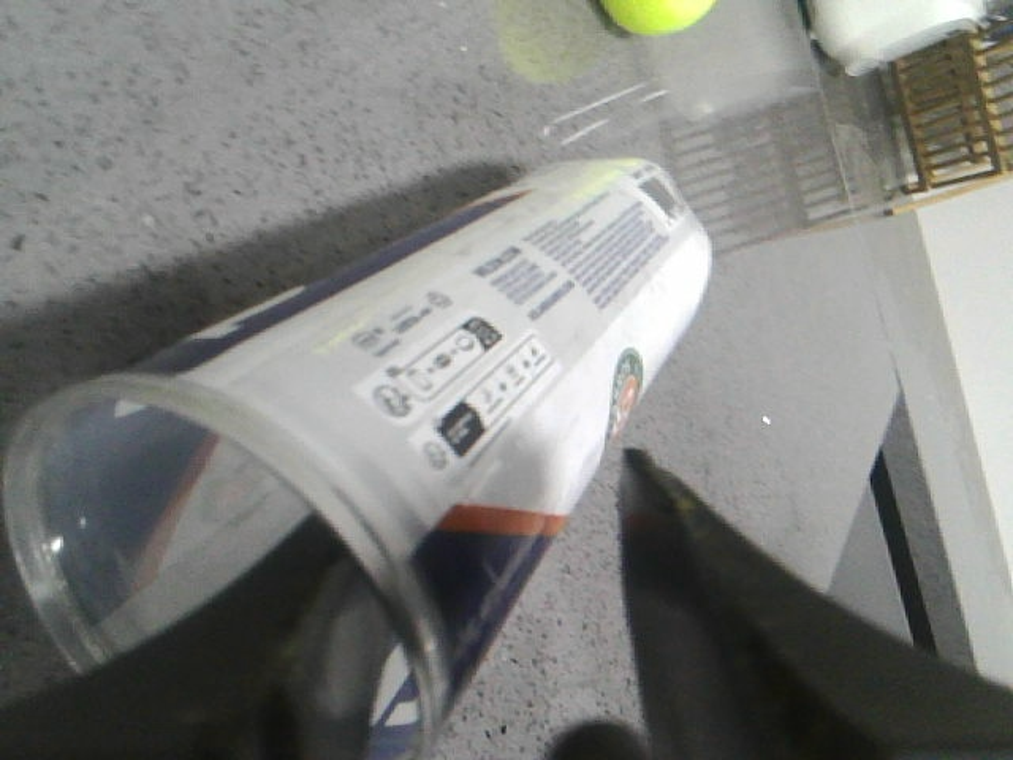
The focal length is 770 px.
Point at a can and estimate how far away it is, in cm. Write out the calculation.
Location: (428, 399)
Edge pixels: (308, 285), (480, 657)
Apparent size = √((480 − 308)² + (657 − 285)²) = 410 px
True size ≈ 6.8 cm
Distance from the camera = focal length × true size / apparent size = 770 × 6.8 / 410 = 12.8 cm
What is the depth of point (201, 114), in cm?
19.6
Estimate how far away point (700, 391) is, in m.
0.41
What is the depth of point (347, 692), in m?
0.09
